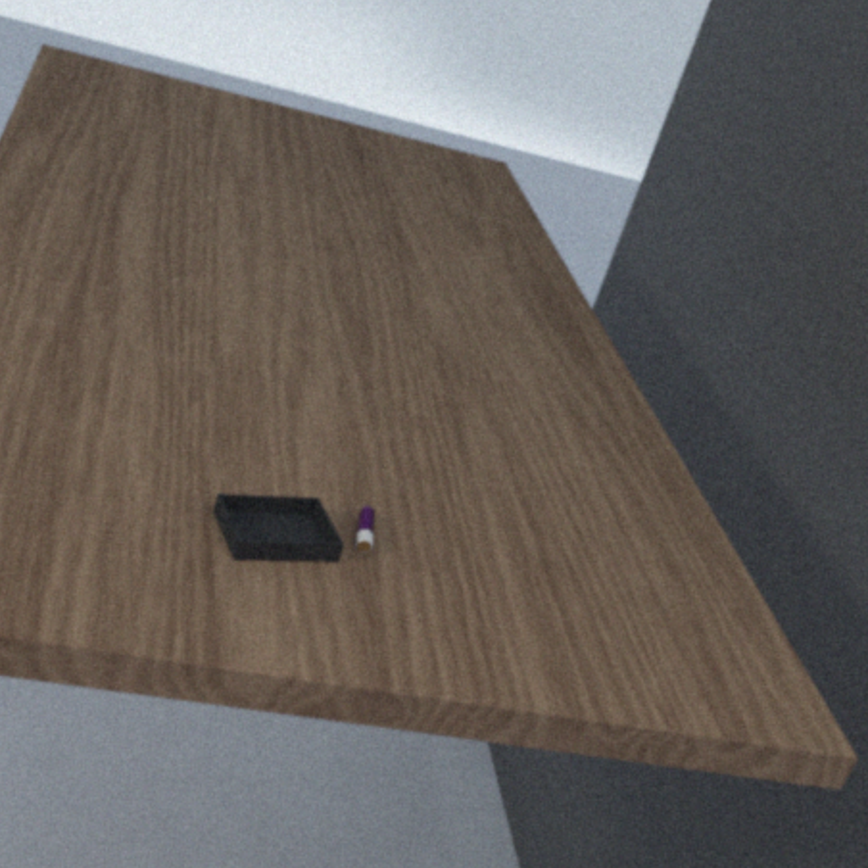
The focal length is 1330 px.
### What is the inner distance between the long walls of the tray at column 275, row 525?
About 2.0 inches.

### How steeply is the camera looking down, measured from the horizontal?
About 26°.

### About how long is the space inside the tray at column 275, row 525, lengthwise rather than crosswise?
About 2.7 inches.

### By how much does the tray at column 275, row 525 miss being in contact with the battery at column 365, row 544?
About 0.6 inches.

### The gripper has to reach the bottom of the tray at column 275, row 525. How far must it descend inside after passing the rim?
About 0.5 inches.

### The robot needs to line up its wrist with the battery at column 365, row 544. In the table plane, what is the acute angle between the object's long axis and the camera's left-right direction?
About 90°.

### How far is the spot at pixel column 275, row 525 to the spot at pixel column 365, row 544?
About 2.4 inches.

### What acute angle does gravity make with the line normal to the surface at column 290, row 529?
About 0°.

